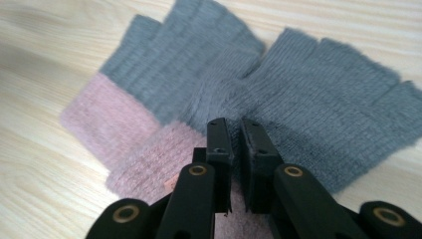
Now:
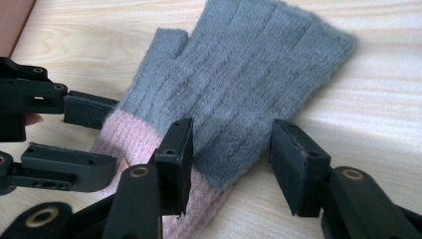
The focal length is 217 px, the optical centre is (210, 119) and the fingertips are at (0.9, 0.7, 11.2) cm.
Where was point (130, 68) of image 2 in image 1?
[93, 33]
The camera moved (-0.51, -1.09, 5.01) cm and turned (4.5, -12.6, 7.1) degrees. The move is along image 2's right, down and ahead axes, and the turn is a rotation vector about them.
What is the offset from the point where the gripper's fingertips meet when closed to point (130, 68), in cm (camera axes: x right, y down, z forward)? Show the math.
Match in image 1: (93, 33)
Lens distortion: small, but the point shifts too little to triangulate reliably
Estimated depth ≈ 18.9 cm
Right of the camera = (x − centre x) × depth ÷ focal length = (130 − 210) × 18.9 ÷ 217 = -7.0 cm
Down from the camera = (y − centre y) × depth ÷ focal length = (68 − 119) × 18.9 ÷ 217 = -4.4 cm
Offset = (right, down, depth) − fingertips = (-7.0, -4.4, 18.9) − (0.9, 0.7, 11.2) = (-7.9, -5.1, 7.7) cm
Between the fingers? no
